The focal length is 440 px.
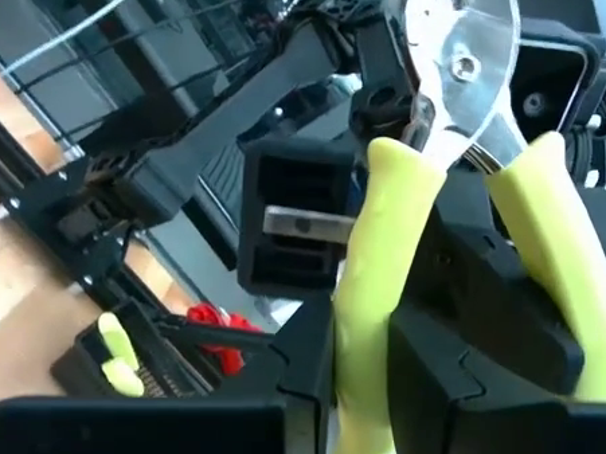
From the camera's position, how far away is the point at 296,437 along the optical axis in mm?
44

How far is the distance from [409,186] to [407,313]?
27 millimetres

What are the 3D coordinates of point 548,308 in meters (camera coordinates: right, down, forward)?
(0.059, 0.019, 0.102)

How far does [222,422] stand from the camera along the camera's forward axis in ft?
0.114

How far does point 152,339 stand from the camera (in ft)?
1.625

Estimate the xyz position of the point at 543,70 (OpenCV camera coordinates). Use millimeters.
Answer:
(90, -58, 160)

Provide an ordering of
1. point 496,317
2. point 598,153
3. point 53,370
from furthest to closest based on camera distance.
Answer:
point 53,370 > point 598,153 > point 496,317

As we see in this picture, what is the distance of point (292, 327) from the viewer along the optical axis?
83 millimetres

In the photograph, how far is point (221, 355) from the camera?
0.637 meters

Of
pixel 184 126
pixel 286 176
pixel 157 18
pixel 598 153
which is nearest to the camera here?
pixel 286 176

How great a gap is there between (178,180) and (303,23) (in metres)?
0.214

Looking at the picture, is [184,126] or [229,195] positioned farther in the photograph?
[229,195]

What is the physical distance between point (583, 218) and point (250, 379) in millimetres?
84

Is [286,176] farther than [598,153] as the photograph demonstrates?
No

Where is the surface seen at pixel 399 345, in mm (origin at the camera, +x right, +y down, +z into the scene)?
(18, 22, 81)

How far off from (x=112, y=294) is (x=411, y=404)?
502 millimetres

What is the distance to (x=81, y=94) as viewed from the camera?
240.9 cm

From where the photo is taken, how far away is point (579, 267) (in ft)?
0.317

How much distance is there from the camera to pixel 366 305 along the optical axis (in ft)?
0.302

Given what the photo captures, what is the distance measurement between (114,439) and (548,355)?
9.2cm

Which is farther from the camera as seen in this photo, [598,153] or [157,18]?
[157,18]

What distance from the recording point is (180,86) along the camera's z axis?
766mm

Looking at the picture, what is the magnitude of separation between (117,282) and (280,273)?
16.44 inches
